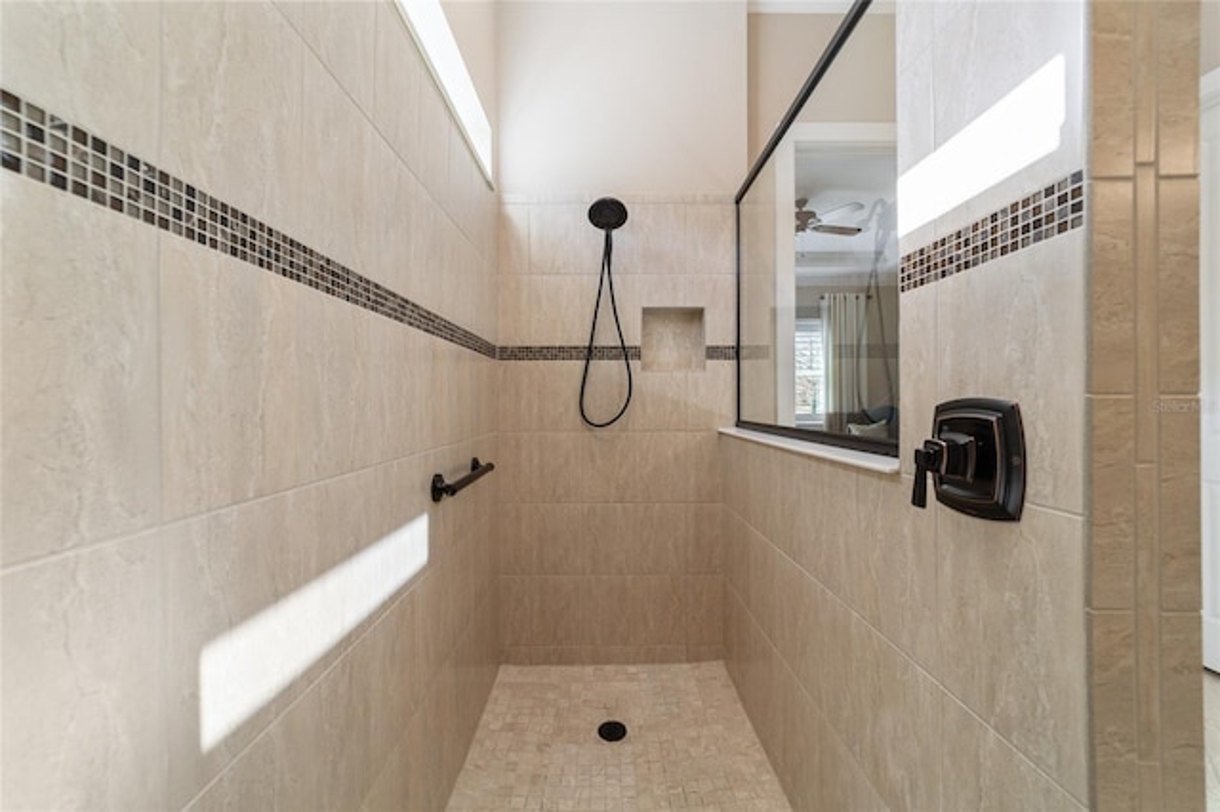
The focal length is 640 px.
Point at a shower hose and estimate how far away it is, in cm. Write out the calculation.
Position in the image: (618, 328)
Edges: (599, 201), (601, 427)
Size in pixels = sqrt((601 - 599)^2 + (427 - 201)^2) = 226 px
Actual size: about 99.3 cm
Depth = focal length * actual size / size in pixels = 640 * 99.3 / 226 = 281.2 cm
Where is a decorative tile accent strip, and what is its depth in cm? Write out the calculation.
Position in the image: (999, 233)
Edges: (898, 281), (1083, 195)
Size in pixels = sqrt((1083 - 898)^2 + (281 - 195)^2) = 204 px
Actual size: about 32.9 cm
Depth = focal length * actual size / size in pixels = 640 * 32.9 / 204 = 103.2 cm
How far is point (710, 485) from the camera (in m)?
2.802
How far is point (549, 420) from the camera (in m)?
2.804
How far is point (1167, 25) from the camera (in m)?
0.877
